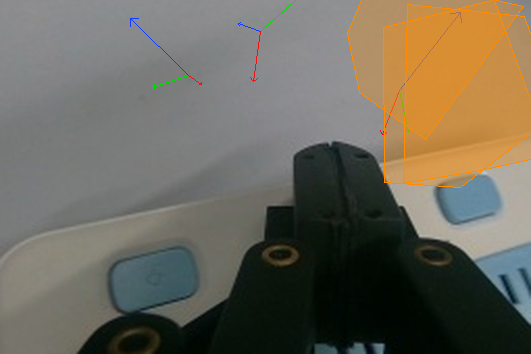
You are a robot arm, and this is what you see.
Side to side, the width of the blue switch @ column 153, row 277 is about 0.011 m.
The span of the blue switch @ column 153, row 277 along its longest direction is 0.019 m.
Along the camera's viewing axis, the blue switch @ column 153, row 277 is 0.097 m out.
